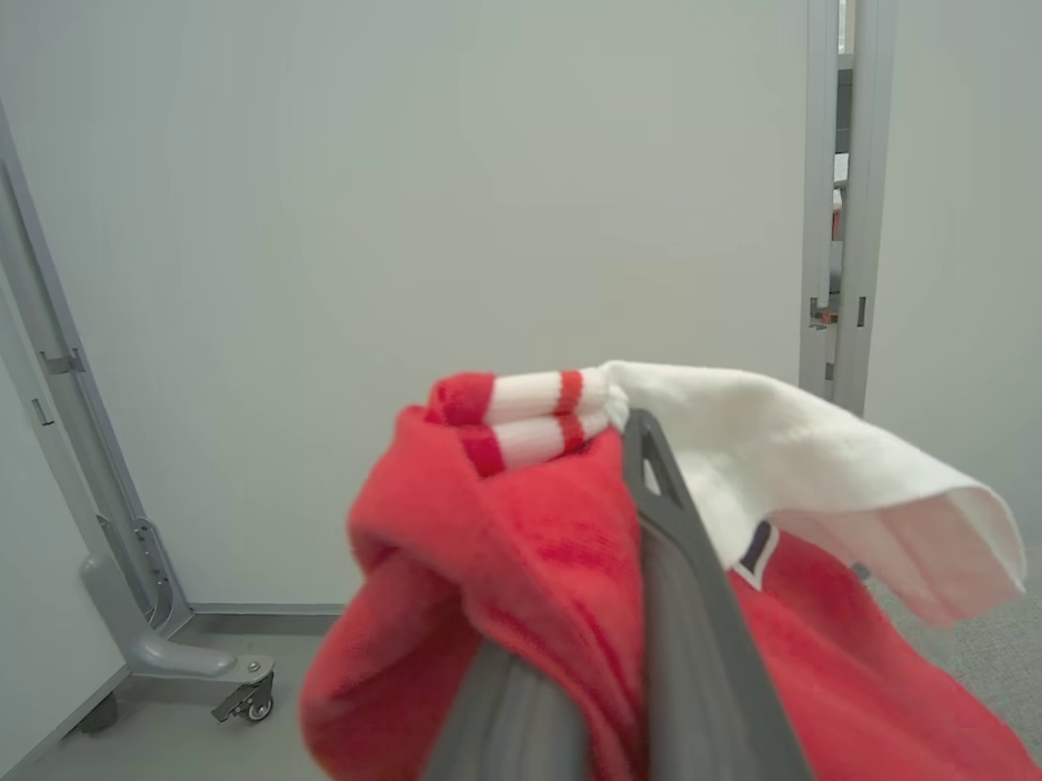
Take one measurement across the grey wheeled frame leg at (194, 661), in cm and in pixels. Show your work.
Physical size ≈ 26.3 cm
Edge pixels: (91, 596), (270, 708)
Size in the image = √((270 - 91)² + (708 - 596)²) = 211 px
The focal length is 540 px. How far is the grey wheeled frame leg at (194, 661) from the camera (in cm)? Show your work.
Depth = focal length × physical size / size in the image = 540 × 26.3 / 211 = 67.3 cm
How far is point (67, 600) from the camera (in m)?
0.619
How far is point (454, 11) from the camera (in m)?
0.535
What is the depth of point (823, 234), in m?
0.580
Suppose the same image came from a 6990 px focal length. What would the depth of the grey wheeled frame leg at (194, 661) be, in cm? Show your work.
Depth = focal length × physical size / size in the image = 6990 × 26.3 / 211 = 871.3 cm
